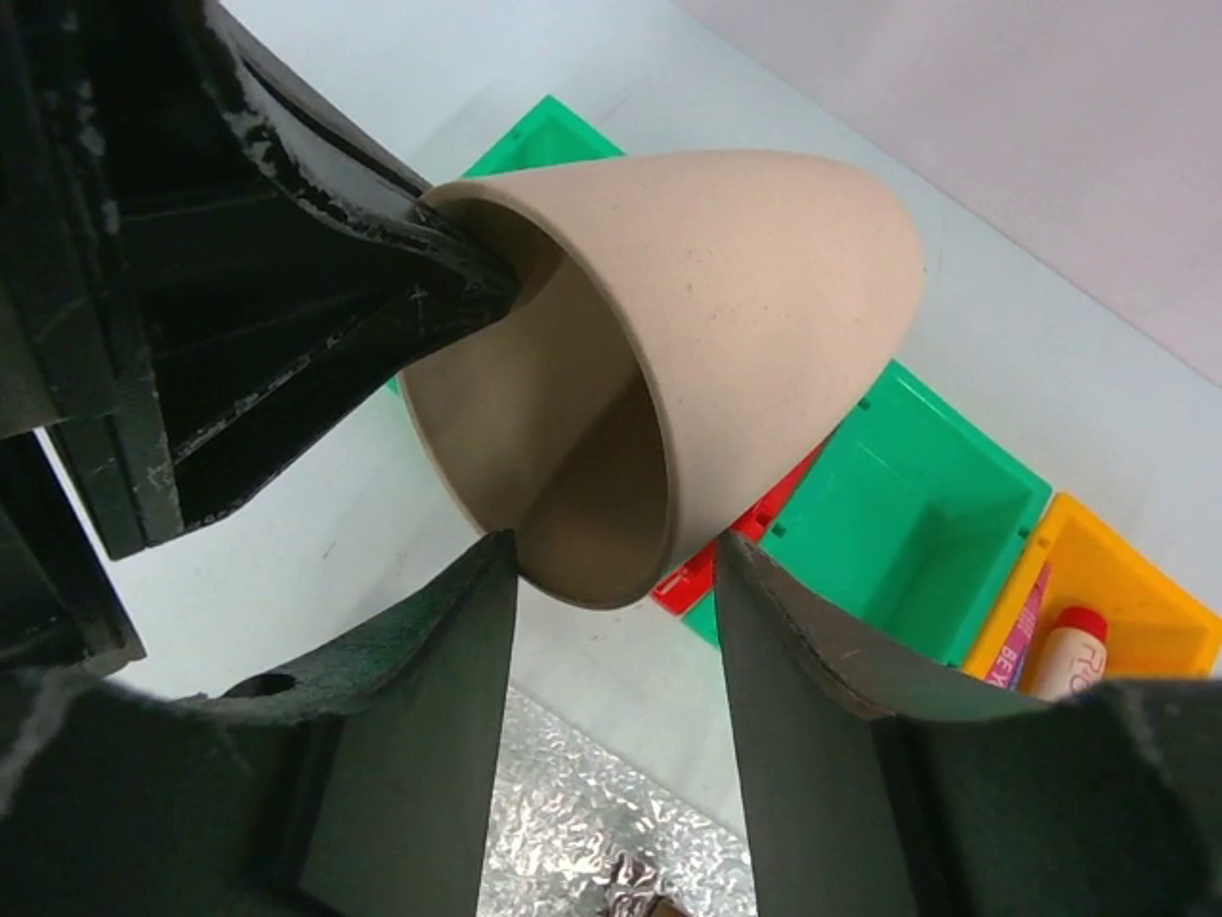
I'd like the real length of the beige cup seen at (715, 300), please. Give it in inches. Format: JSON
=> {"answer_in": 4.0}
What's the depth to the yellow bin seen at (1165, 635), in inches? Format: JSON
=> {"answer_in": 16.7}
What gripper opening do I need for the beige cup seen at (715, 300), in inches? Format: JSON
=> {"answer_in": 2.8}
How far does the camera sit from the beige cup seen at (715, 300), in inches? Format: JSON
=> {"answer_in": 4.6}
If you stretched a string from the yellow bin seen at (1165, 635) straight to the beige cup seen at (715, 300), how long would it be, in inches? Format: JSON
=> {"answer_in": 17.5}
